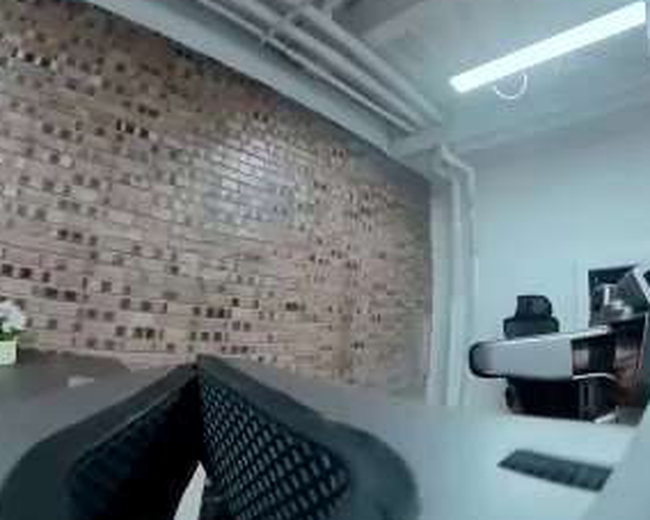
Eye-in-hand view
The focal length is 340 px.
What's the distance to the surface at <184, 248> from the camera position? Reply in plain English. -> From where the picture was taken, the surface at <184, 248> is about 1.52 m away.
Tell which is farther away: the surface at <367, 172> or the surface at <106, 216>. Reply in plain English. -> Depth comparison of the surface at <367, 172> and the surface at <106, 216>: the farther is the surface at <367, 172>.
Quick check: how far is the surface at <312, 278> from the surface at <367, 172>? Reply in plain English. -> The Euclidean distance from the surface at <312, 278> to the surface at <367, 172> measures 1.06 m.
